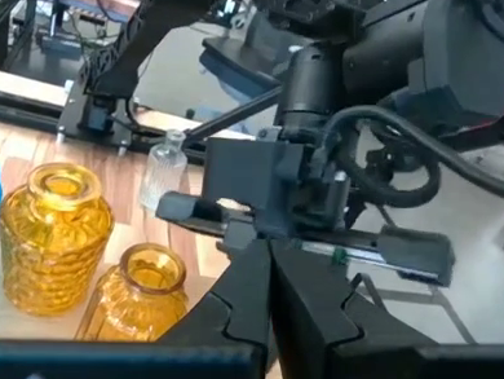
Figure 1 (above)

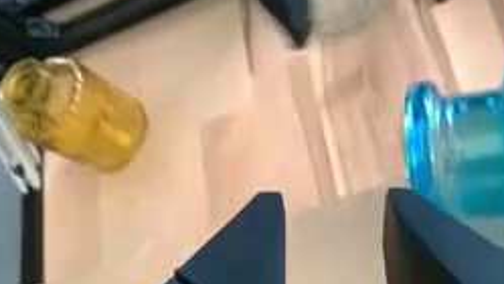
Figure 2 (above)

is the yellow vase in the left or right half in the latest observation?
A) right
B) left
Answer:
B
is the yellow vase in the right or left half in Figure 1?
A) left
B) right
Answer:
A
